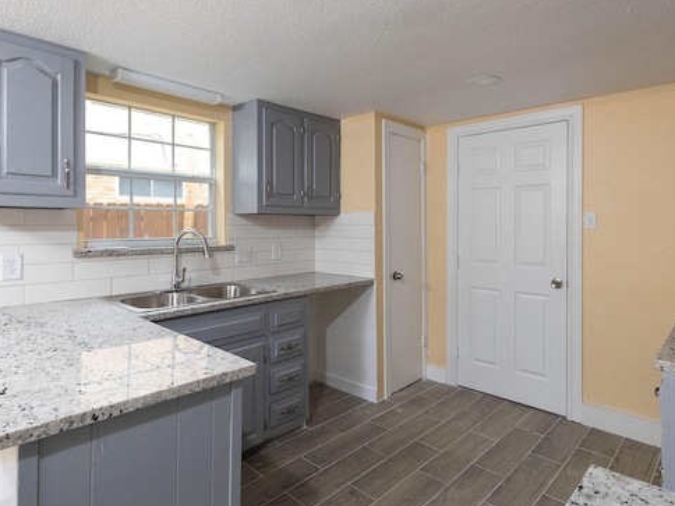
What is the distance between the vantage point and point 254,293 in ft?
8.67

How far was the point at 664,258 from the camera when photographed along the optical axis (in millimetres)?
2417

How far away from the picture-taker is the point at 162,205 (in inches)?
114

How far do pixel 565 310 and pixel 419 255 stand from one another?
119 cm

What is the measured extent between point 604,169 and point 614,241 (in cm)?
47

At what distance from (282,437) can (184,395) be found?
1.74 m

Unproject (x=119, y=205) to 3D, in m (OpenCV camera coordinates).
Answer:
(-1.30, -0.28, 2.71)

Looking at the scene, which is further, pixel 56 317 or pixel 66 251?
pixel 66 251

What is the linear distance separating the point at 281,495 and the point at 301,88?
224 cm

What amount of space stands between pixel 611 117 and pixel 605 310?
1.22m

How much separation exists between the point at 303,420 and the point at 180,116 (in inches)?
83.2

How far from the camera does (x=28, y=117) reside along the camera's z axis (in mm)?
2006

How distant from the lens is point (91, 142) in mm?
2577

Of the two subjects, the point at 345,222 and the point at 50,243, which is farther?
the point at 345,222

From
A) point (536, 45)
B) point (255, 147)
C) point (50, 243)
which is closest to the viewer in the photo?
point (536, 45)

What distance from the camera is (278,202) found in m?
3.01

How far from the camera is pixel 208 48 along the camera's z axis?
210 centimetres

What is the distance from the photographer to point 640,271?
98.7 inches

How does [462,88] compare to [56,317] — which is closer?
[56,317]

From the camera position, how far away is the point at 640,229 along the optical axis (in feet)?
8.20

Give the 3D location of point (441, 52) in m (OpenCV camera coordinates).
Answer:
(0.51, -0.97, 2.06)

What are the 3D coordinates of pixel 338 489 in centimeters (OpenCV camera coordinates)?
(1, 117, 215)

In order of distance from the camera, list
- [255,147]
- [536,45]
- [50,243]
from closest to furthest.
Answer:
[536,45], [50,243], [255,147]
